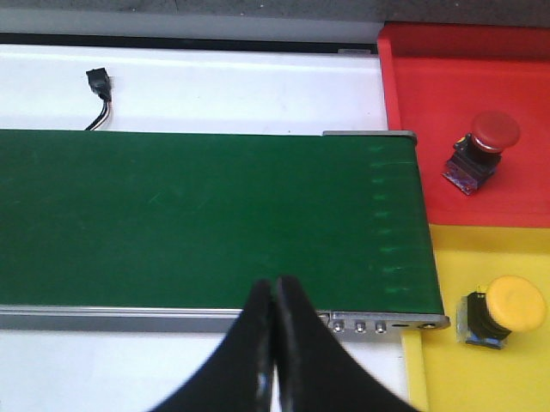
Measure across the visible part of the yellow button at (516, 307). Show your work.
Physical size ≈ 3.5 cm
Edges: (516, 276), (516, 330)
Size in the image = 330 - 276 = 54 px
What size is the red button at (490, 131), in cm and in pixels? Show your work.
Physical size ≈ 3.7 cm
Edges: (472, 131), (519, 131)
Size in the image = 519 - 472 = 47 px
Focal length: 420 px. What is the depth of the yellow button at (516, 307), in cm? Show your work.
Depth = focal length * physical size / size in the image = 420 * 3.5 / 54 = 27.2 cm
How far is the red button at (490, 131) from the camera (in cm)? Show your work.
Depth = focal length * physical size / size in the image = 420 * 3.7 / 47 = 33.1 cm
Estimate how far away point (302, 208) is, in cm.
32.3
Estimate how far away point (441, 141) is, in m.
0.44
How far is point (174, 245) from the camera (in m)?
0.31
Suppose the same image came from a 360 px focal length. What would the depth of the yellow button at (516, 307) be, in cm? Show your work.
Depth = focal length * physical size / size in the image = 360 * 3.5 / 54 = 23.3 cm
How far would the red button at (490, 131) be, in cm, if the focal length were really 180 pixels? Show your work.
Depth = focal length * physical size / size in the image = 180 * 3.7 / 47 = 14.2 cm
